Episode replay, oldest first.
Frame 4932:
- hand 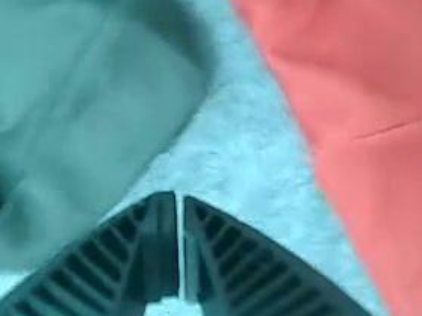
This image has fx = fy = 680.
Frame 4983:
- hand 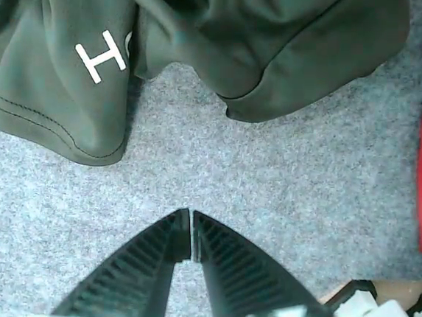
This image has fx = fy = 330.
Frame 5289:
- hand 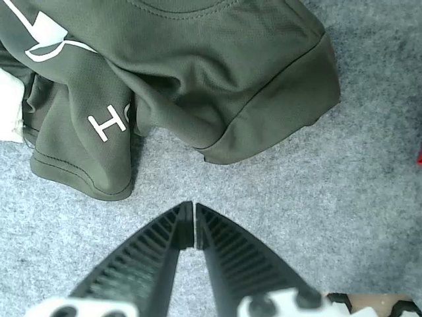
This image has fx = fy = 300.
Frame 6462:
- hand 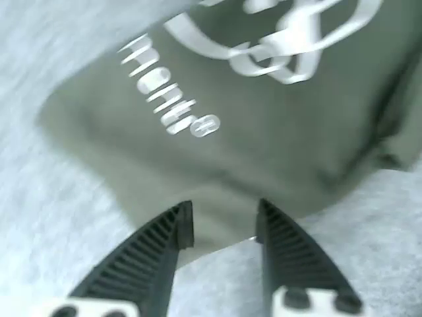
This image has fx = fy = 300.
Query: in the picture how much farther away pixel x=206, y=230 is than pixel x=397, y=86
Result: ~3.5 cm
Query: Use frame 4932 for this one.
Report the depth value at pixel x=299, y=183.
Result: ~25.0 cm
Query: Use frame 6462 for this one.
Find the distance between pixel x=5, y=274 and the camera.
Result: ~24.7 cm
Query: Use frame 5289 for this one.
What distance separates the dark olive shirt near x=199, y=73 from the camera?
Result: ~18.4 cm
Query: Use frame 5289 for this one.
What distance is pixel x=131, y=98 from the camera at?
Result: ~19.1 cm
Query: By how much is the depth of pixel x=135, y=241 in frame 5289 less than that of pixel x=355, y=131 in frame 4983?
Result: 9.9 cm
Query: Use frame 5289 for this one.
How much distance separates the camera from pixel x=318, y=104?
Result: ~19.3 cm
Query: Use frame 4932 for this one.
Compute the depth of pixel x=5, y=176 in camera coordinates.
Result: ~23.1 cm
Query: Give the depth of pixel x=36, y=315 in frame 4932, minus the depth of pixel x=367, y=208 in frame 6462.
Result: -12.7 cm
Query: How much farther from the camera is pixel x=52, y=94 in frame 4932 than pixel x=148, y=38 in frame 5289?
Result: 4.6 cm
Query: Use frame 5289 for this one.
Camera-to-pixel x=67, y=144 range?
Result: ~22.0 cm
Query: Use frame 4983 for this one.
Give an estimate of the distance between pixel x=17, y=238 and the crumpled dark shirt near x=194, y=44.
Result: ~20.0 cm
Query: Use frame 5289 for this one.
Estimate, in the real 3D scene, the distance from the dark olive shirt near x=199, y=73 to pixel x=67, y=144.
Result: ~11.2 cm
